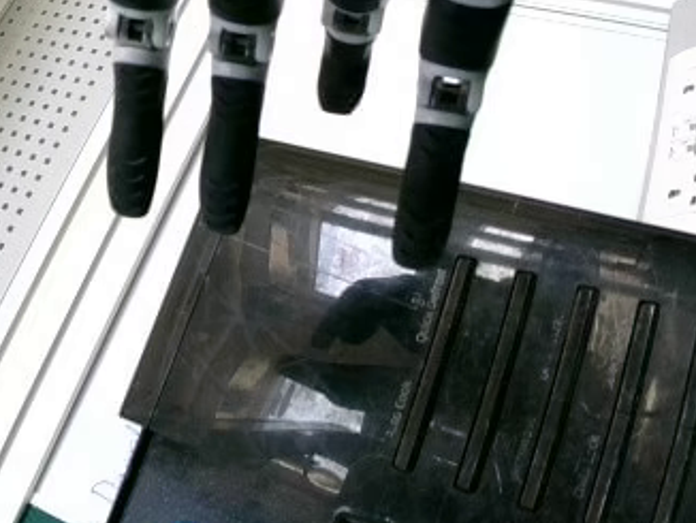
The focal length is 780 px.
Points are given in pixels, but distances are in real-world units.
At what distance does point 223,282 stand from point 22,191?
0.709 m

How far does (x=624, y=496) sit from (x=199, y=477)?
0.131 metres

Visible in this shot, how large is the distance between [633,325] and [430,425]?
0.062 meters

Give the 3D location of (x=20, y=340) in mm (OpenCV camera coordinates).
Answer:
(-346, 94, 792)

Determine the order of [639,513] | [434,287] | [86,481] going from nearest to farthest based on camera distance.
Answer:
[639,513]
[434,287]
[86,481]

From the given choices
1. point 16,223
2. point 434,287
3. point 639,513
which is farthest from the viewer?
point 16,223

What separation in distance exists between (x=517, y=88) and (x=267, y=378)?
0.636 m

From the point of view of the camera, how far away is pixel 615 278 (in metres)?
0.216

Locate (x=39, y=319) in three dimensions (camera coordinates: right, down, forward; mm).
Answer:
(-327, 70, 801)

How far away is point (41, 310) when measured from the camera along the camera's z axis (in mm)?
805

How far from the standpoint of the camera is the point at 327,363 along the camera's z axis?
0.757 ft

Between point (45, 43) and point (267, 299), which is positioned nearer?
point (267, 299)

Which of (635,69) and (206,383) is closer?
(206,383)

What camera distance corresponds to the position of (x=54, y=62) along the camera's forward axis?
0.925 m

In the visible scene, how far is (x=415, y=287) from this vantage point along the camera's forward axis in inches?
9.13

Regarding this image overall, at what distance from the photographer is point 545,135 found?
0.769 meters

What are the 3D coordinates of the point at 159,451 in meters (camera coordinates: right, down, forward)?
(-0.062, 0.065, 0.254)

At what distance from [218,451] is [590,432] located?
10.6 cm

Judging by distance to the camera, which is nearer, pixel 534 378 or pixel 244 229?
pixel 534 378

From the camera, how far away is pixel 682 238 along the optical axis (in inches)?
8.40

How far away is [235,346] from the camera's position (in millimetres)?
240

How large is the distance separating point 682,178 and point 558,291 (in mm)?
504

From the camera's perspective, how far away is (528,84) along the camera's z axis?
2.606 ft
